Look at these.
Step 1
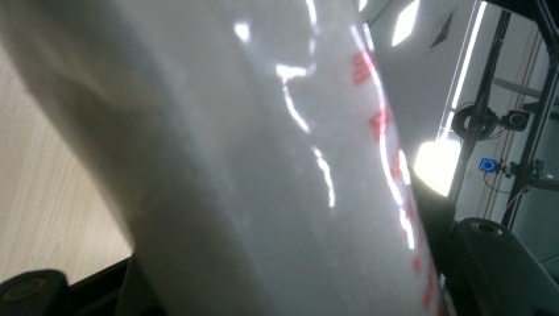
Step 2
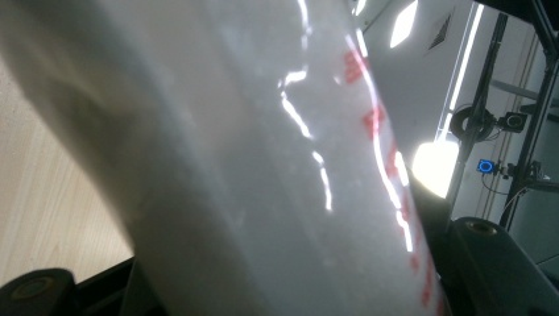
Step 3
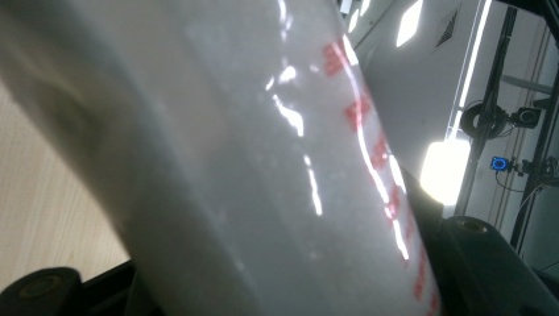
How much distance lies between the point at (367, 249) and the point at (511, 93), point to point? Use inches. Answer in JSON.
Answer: {"estimate_in": 98.9}
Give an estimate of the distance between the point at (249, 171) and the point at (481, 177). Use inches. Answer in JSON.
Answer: {"estimate_in": 95.1}
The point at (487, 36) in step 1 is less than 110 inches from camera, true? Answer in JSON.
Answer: {"estimate": true}
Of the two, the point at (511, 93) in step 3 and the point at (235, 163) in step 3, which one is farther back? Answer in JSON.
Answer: {"estimate": "point at (511, 93) in step 3"}
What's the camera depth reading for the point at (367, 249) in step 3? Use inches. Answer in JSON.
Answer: {"estimate_in": 2.4}
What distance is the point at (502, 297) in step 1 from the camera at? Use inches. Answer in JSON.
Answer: {"estimate_in": 2.1}
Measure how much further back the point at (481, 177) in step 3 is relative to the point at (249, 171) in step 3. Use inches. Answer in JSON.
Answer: {"estimate_in": 76.4}
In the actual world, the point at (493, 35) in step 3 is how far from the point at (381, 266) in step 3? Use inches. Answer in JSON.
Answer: {"estimate_in": 97.7}
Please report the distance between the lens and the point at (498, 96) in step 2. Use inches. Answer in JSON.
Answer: {"estimate_in": 76.2}
